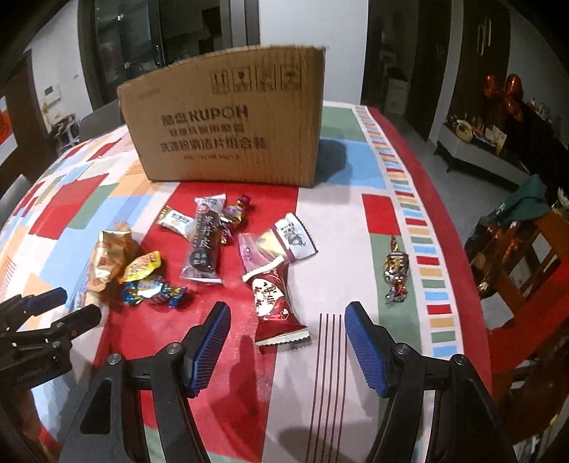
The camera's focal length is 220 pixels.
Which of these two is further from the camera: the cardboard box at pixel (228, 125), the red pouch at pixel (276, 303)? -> cardboard box
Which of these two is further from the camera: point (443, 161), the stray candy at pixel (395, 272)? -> point (443, 161)
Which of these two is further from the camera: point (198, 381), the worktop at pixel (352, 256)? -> worktop at pixel (352, 256)
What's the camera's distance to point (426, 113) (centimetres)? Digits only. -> 190.4
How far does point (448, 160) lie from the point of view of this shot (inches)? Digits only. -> 64.1
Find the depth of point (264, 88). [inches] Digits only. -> 5.9
